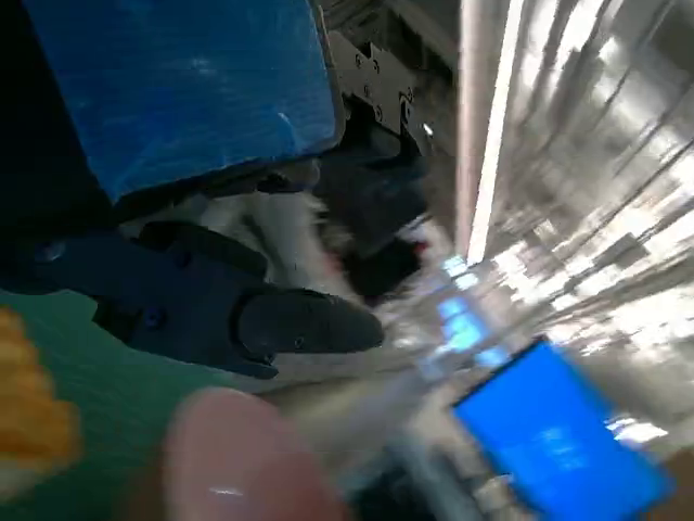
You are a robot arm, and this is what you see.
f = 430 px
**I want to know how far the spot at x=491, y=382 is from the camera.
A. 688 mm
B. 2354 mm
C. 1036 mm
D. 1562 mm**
C.

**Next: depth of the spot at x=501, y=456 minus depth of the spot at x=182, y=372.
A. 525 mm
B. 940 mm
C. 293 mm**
A.

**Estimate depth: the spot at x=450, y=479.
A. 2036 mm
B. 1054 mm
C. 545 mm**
B.

